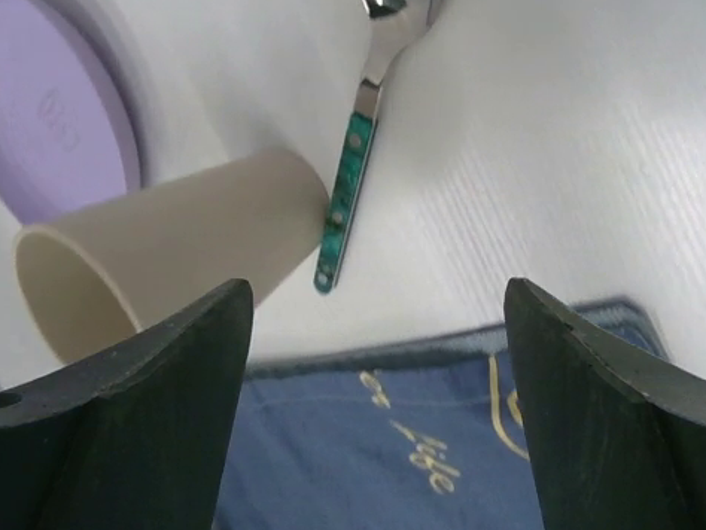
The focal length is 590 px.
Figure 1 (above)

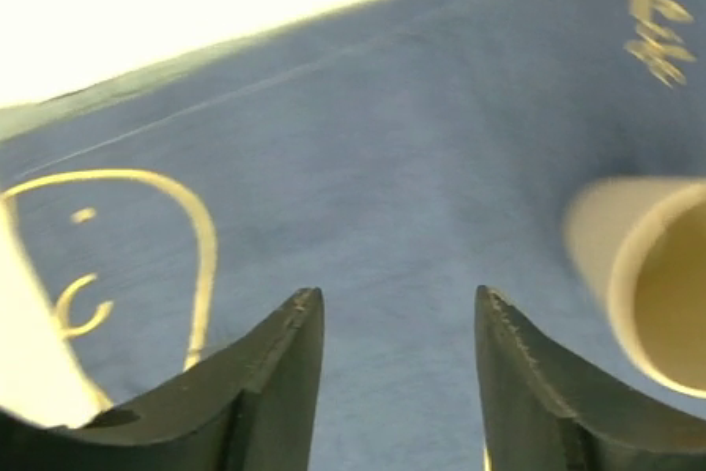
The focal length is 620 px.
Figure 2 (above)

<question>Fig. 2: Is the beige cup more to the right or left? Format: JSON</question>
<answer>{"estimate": "right"}</answer>
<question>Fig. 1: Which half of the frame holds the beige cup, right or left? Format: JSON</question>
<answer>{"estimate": "left"}</answer>
